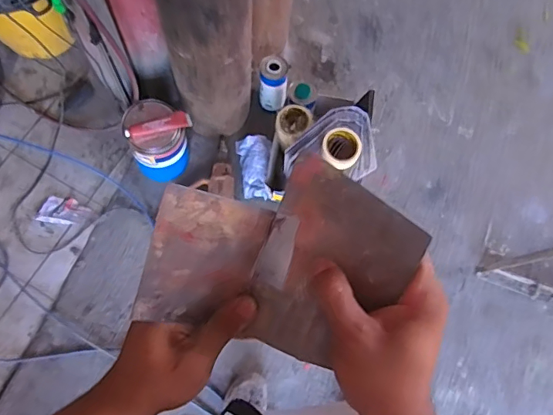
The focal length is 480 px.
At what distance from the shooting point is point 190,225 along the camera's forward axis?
0.963 ft

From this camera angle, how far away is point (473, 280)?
1.498 m

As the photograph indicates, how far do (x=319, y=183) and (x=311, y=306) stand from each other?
0.086 meters

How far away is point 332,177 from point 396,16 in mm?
1729

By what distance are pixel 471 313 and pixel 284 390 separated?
620 millimetres

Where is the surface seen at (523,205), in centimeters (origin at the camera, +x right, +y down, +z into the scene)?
(83.4, -0.6, 162.2)

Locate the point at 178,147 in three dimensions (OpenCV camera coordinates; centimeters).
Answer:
(-28.4, -17.3, 138.9)

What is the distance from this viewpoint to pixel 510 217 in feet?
5.248

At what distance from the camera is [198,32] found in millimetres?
1055

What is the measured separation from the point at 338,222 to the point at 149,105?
1.206 m

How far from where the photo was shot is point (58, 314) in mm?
1411

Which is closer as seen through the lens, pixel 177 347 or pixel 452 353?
pixel 177 347

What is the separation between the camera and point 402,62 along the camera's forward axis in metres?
1.767

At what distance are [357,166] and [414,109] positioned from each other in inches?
21.16

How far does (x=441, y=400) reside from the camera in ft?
4.544

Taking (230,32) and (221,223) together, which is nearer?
(221,223)

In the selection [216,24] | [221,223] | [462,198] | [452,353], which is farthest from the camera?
[462,198]

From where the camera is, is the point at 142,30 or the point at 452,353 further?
the point at 452,353

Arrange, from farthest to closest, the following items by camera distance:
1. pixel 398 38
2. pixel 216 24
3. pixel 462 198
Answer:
pixel 398 38 → pixel 462 198 → pixel 216 24

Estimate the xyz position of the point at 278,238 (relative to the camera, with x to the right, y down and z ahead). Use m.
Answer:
(0.001, 0.022, 0.333)

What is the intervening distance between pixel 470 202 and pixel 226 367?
952 millimetres

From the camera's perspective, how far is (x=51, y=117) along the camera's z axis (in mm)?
1640

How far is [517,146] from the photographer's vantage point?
1.687 m
